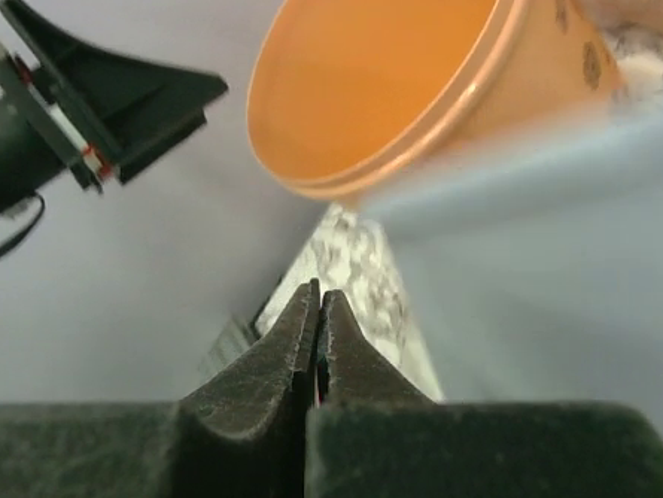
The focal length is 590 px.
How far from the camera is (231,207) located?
73.3 cm

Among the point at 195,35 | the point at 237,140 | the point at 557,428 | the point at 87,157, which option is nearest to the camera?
the point at 557,428

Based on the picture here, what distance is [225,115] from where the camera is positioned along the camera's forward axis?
0.672m

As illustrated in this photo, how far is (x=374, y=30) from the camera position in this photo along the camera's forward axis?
0.459 m

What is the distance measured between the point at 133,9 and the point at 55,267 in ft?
0.980

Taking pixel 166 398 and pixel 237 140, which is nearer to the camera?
pixel 237 140

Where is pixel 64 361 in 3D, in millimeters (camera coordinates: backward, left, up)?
(-731, 329, -138)

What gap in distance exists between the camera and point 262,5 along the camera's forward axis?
2.065 ft

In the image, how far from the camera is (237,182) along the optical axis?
0.719 meters

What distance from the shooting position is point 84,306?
2.323 feet

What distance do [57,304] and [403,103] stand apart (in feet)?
1.545

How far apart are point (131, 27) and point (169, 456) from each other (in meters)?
0.625

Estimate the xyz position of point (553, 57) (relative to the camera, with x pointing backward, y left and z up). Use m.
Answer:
(-0.327, -0.128, 0.110)

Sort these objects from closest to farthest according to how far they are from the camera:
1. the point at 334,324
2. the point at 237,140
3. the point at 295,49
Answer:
1. the point at 334,324
2. the point at 295,49
3. the point at 237,140

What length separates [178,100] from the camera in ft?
1.094

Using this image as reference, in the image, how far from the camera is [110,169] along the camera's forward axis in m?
0.327

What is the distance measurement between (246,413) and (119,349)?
741 mm

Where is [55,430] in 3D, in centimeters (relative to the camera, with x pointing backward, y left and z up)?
(-3.4, 1.6, -1.0)

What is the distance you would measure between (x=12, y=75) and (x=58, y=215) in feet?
1.156

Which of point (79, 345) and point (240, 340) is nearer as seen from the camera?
point (79, 345)

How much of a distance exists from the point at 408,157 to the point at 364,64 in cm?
18.2

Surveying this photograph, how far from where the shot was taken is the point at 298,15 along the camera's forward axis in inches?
17.03

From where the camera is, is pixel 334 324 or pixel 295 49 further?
pixel 295 49
